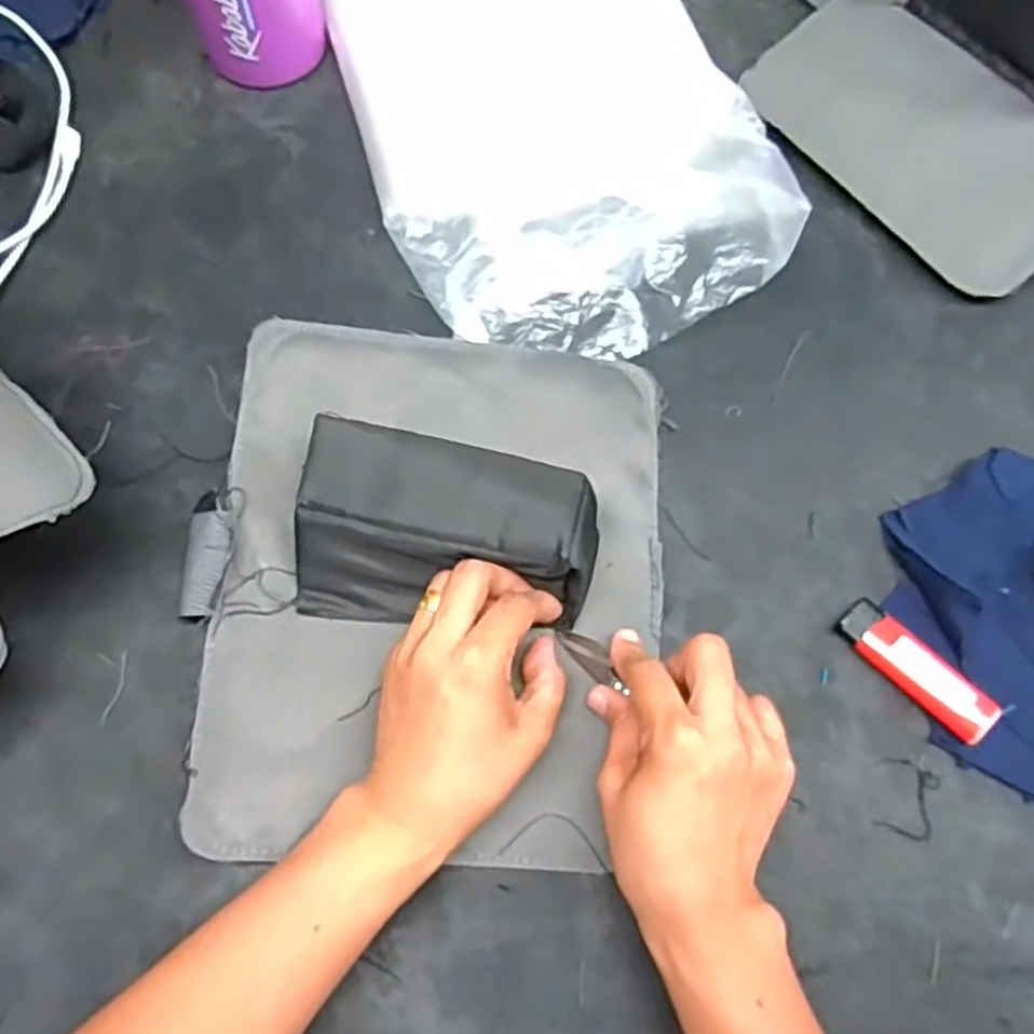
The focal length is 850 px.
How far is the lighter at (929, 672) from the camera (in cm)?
41.7
